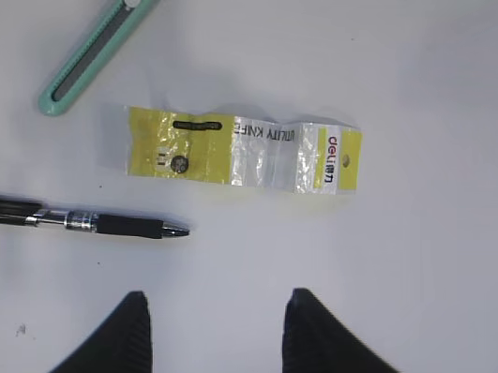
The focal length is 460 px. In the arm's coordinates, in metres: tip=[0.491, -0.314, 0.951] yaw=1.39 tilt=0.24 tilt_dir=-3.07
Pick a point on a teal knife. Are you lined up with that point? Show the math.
Teal knife: at (124, 18)
Spot straight below the gripper: (224, 199)
Error right in the image ~ -0.056 m
Error up in the image ~ 0.103 m
Image right, in the arm's axes = (cos(yaw), sin(yaw)) = (cos(1.39), sin(1.39)) = (0.180, 0.984)
Image up, in the arm's axes = (-sin(yaw), cos(yaw)) = (-0.984, 0.180)
Move = error right * image right + error up * image up = -0.056 * (0.180, 0.984) + 0.103 * (-0.984, 0.180) = (-0.111, -0.037) m
New position = tip + move = (0.491, -0.314) + (-0.111, -0.037) = (0.380, -0.351) m
Length of the move = sqrt((-0.111)**2 + (-0.037)**2) = 0.117 m
Lined up (within 0.02 m)? 0.117 >= 0.02, so no
